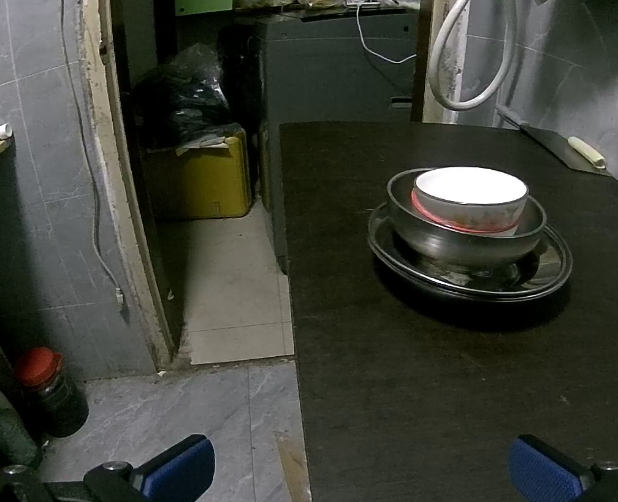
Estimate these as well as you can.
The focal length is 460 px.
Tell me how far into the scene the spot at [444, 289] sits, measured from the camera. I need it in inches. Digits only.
11.5

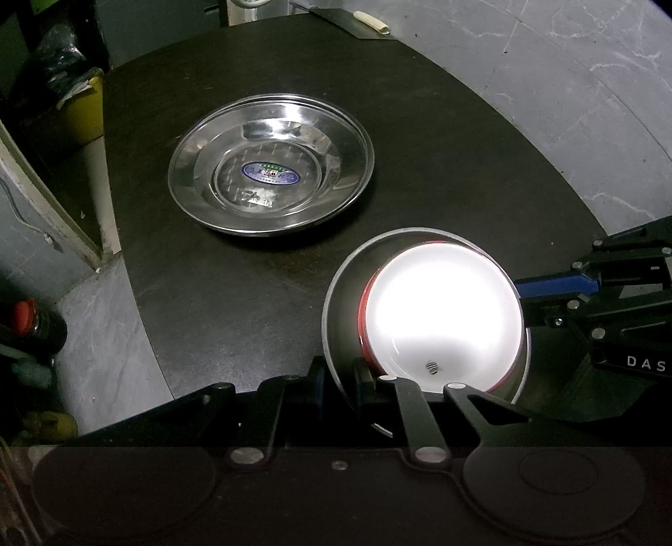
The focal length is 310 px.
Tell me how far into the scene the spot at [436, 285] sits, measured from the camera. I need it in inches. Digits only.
6.4

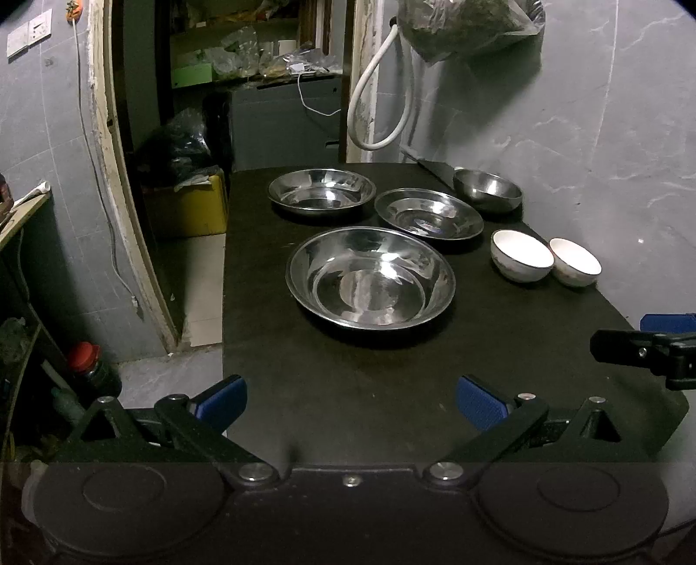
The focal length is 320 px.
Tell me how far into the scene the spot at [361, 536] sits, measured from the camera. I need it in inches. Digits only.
1.6

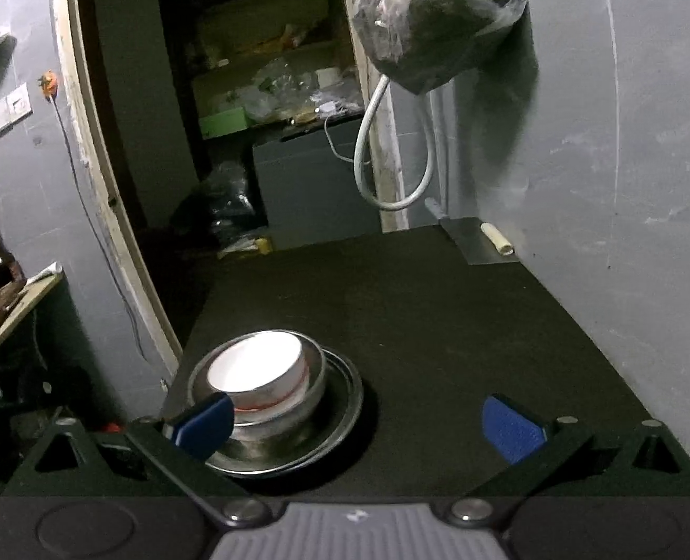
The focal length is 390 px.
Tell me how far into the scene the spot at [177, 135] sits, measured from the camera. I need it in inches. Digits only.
73.6

